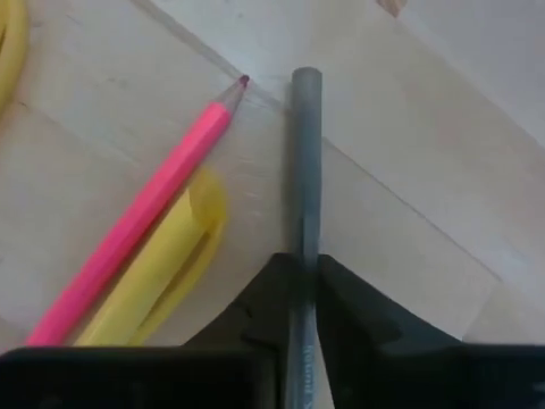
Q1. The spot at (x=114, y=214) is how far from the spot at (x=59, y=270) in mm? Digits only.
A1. 21

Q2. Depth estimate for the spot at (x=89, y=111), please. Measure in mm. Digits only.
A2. 97

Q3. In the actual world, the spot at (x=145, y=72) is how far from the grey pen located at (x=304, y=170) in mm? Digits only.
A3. 51

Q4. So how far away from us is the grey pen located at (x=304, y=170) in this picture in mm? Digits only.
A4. 103

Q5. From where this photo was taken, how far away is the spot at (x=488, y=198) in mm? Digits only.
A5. 116

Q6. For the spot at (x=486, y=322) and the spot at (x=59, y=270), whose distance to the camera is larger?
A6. spot at (x=486, y=322)

